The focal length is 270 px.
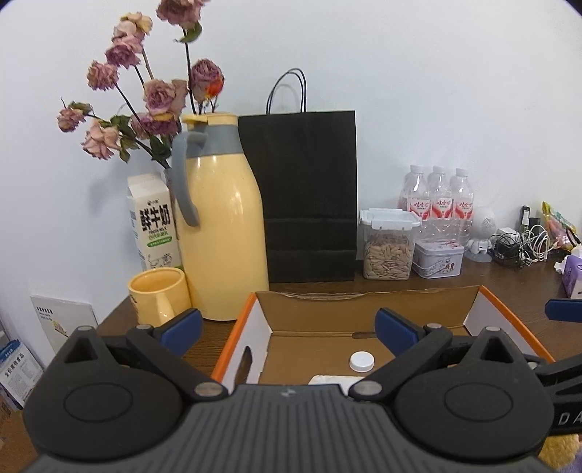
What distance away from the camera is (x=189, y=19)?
263mm

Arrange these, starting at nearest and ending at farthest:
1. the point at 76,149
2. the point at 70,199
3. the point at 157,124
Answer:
the point at 157,124
the point at 76,149
the point at 70,199

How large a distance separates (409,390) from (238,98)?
62.0 centimetres

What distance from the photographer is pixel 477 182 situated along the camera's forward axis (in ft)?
1.88

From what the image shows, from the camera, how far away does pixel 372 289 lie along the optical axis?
494mm

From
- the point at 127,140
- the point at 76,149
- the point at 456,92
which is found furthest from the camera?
the point at 76,149

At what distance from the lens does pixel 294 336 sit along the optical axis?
0.36 meters

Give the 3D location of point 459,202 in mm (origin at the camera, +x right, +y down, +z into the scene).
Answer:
(403, -98, 547)

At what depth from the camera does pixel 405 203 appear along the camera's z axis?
57.6 centimetres

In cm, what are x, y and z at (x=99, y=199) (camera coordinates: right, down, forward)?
(-53.0, -12.2, 61.8)

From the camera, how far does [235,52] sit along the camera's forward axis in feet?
1.65

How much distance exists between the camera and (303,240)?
1.703 ft

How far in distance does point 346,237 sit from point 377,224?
0.213ft

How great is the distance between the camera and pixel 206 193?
35.2 centimetres

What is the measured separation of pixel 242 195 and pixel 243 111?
0.936 ft

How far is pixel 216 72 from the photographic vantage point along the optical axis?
0.37 metres

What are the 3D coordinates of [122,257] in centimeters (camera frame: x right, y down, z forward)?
(-47.5, 4.0, 66.8)

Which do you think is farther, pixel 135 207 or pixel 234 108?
pixel 234 108

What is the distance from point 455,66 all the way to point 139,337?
78.7cm

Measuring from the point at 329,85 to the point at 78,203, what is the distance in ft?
2.48

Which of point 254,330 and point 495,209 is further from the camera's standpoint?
point 495,209

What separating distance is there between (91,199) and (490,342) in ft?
2.80

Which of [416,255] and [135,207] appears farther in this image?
[416,255]
